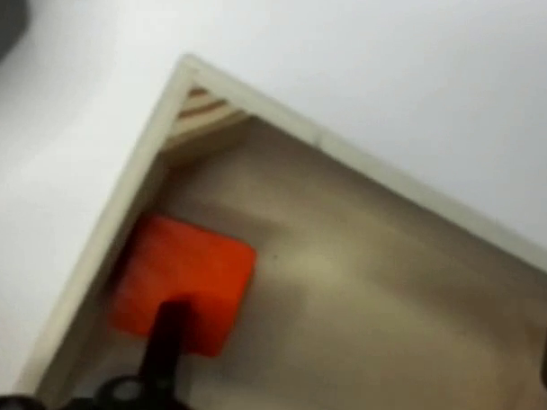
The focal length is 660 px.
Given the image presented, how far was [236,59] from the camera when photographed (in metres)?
0.194

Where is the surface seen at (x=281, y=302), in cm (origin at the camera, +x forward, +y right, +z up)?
(19.4, 0.2, -2.9)

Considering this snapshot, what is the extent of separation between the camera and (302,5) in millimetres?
196

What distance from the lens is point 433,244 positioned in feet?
0.648

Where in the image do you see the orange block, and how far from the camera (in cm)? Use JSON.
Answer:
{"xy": [192, 271], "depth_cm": 17.3}

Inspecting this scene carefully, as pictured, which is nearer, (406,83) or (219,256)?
(219,256)

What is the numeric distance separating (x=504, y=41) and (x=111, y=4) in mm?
115

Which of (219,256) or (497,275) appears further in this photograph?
(497,275)

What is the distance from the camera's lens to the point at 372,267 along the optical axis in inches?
7.72

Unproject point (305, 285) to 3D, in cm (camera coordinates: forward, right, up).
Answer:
(19.4, 0.9, -2.4)

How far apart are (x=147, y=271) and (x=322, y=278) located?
53 millimetres

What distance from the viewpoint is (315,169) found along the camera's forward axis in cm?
19.4

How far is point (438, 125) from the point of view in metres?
0.200

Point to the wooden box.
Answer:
[425,193]

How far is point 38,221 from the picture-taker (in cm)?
18.7

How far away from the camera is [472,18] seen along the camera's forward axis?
0.201 metres

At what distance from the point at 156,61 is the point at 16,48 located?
0.039 m
